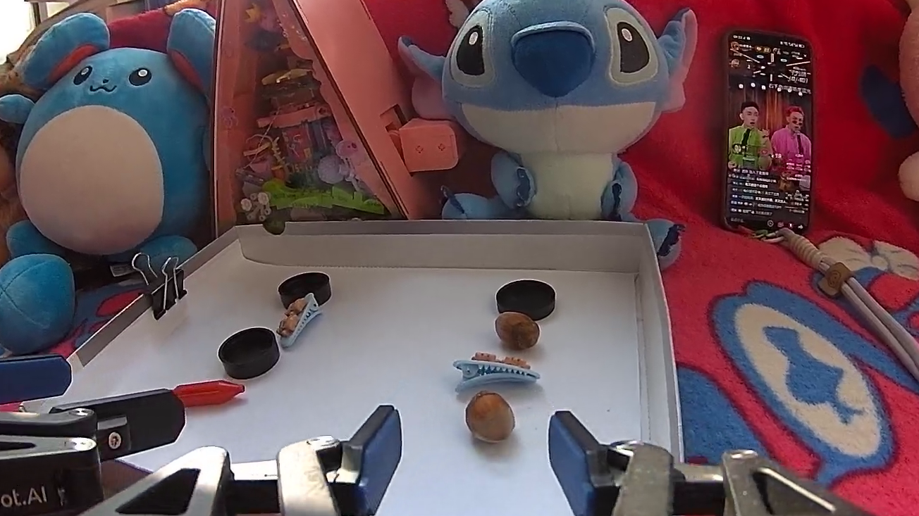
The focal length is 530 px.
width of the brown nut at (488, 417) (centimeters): 2.0
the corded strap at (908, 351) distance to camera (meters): 0.211
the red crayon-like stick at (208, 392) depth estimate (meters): 0.237
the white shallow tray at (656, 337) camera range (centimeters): 22.6
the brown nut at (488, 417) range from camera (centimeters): 20.8
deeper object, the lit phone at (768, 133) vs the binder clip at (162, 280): lit phone
